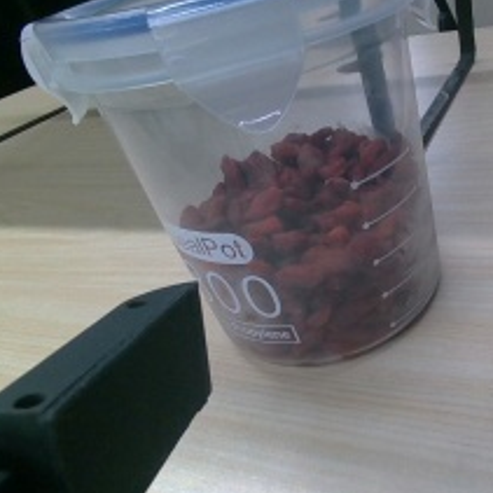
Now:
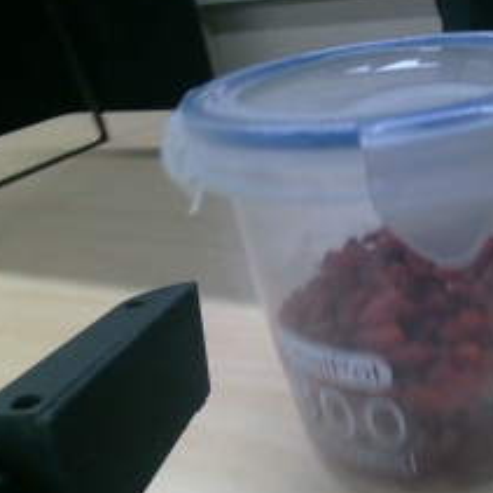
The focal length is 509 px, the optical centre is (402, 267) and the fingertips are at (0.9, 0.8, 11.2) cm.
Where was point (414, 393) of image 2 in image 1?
[284, 271]
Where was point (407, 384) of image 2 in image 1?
[281, 264]
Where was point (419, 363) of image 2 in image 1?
[292, 246]
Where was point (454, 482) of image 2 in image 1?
[342, 355]
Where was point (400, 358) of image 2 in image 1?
[275, 242]
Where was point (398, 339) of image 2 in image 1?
[276, 227]
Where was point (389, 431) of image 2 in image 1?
[267, 306]
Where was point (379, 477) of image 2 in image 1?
[278, 356]
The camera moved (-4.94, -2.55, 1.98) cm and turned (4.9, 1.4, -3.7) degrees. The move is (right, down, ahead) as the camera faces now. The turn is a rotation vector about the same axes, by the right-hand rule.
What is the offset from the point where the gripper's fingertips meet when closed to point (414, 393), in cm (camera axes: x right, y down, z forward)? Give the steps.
Same point in image 1: (284, 271)
Lens distortion: small
With the camera's turn undone = (284, 271) rotated by (-4.9, -1.4, 3.7) degrees = (269, 307)
Shift in x = 269 − 414 = -145 px
Pixels from centre = 269 − 402 = -133 px
Depth = (focal length × move right − pixels from centre × move ahead) / shift = (509 × (-4.94) − (-133) × 1.98) / (-145) = (-2514.46 − (-263.34)) / (-145) = -2251.12 / (-145) = 15.5 cm
Right of the camera = (x − centre x) × depth / focal length = (414 − 402) × 15.5 / 509 = 0.4 cm
Down from the camera = (y − centre y) × depth / focal length = (393 − 267) × 15.5 / 509 = 3.8 cm
From the fingertips = (right, down, depth) − fingertips = (0.4, 3.8, 15.5) − (0.9, 0.8, 11.2) = (-0.5, 3.0, 4.3) cm
Would the fingertips close on that exact spot? no
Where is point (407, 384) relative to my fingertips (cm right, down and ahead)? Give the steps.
Same point in image 1: (281, 264)
Lens distortion: small
With the camera's turn undone = (281, 264) rotated by (-4.9, -1.4, 3.7) degrees = (266, 299)
Shift in x = 266 − 407 = -141 px
Pixels from centre = 266 − 402 = -136 px
Depth = (focal length × move right − pixels from centre × move ahead) / shift = (509 × (-4.94) − (-136) × 1.98) / (-141) = (-2514.46 − (-269.28)) / (-141) = -2245.18 / (-141) = 15.9 cm
Right of the camera = (x − centre x) × depth / focal length = (407 − 402) × 15.9 / 509 = 0.2 cm
Down from the camera = (y − centre y) × depth / focal length = (384 − 267) × 15.9 / 509 = 3.7 cm
From the fingertips = (right, down, depth) − fingertips = (0.2, 3.7, 15.9) − (0.9, 0.8, 11.2) = (-0.7, 2.9, 4.7) cm
Would the fingertips close on that exact spot? no
